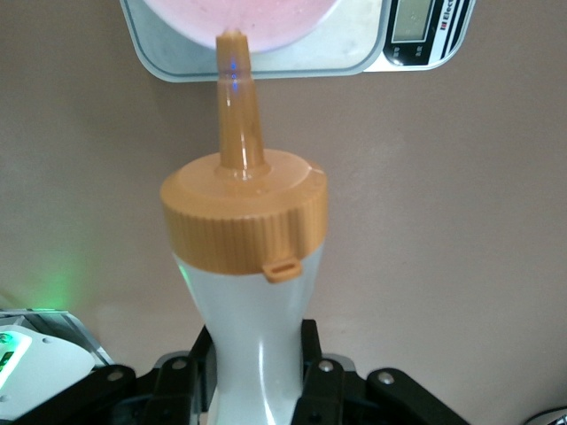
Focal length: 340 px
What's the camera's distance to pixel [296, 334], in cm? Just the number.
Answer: 11.9
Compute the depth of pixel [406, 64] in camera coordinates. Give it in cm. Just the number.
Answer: 22.2
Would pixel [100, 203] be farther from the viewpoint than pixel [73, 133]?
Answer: yes
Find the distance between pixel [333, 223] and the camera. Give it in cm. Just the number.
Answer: 35.2
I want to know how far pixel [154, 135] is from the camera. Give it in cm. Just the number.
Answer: 28.0
